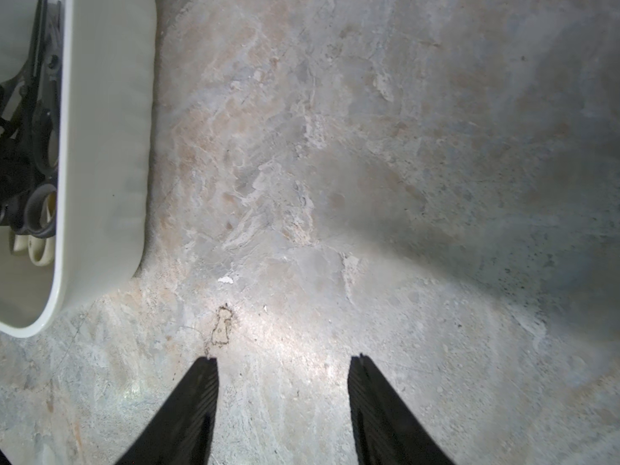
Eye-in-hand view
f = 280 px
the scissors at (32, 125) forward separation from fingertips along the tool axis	14.2 cm
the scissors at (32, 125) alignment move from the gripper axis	Left: 17.7 cm / up: 4.8 cm
